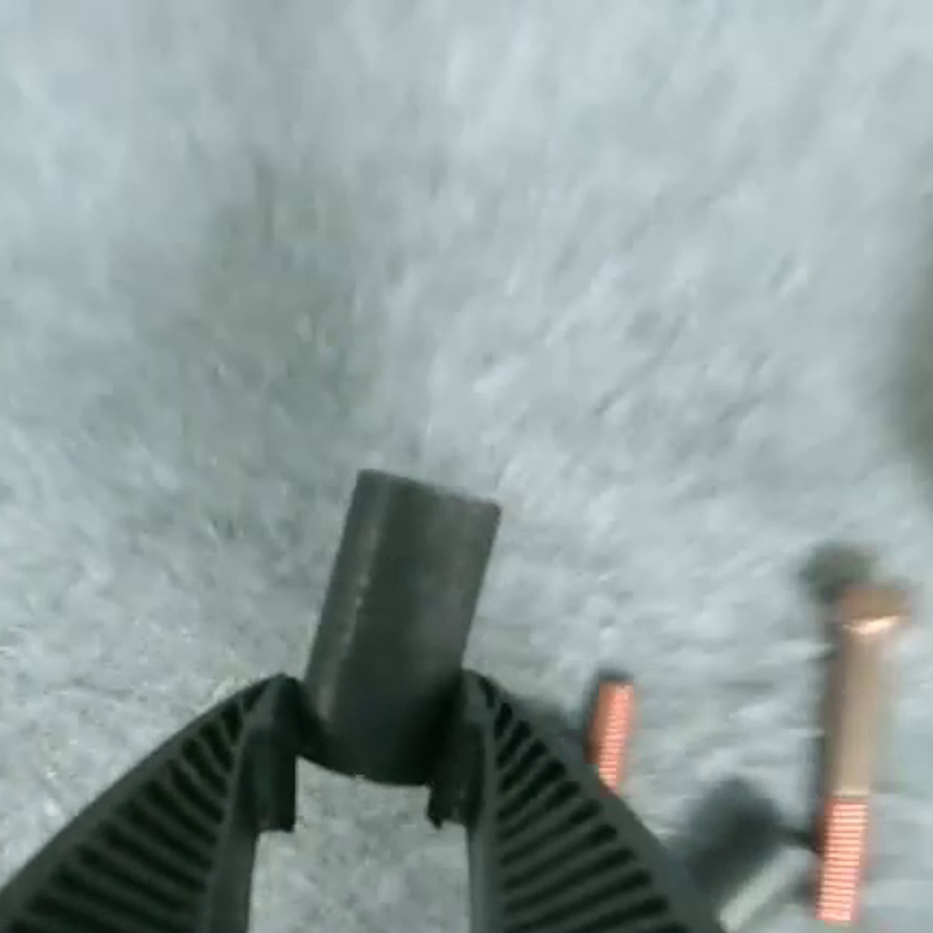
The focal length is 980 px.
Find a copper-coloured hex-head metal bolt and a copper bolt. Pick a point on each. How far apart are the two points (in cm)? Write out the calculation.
Copper-coloured hex-head metal bolt: pixel (871, 608), depth ≈ 21.6 cm
Copper bolt: pixel (615, 706), depth ≈ 22.2 cm
Offset in the image plane ≈ 5.9 cm
Depth offset = 22.2 - 21.6 = 0.6 cm
Distance = √(offset in the image plane² + depth offset²) = √(5.9² + 0.6²) = 5.9 cm
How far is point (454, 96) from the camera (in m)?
0.26
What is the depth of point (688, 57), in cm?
24.3
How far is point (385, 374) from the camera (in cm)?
25.4
